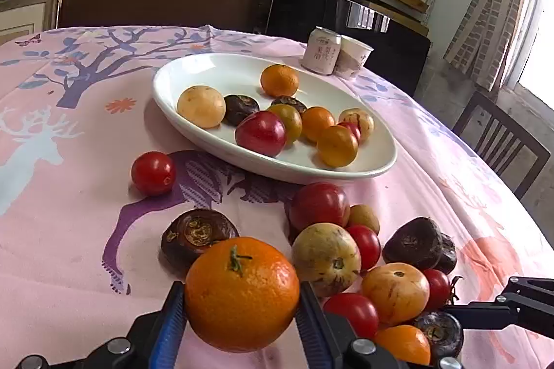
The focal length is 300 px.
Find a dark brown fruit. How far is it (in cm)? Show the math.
Position in the image: (194, 230)
Endpoints: (164, 253), (225, 216)
Size in the image = √((225 − 164)² + (253 − 216)²) = 71 px
True size ≈ 4.0 cm
Distance from the camera = focal length × true size / size in the image = 300 × 4.0 / 71 = 16.9 cm
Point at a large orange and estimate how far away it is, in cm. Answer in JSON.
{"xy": [240, 285], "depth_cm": 9.9}
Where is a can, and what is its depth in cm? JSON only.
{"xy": [324, 43], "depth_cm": 48.4}
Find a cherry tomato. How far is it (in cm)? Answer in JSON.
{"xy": [153, 173], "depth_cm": 18.5}
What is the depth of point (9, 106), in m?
0.24
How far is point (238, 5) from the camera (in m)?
1.04
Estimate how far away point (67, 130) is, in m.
0.23
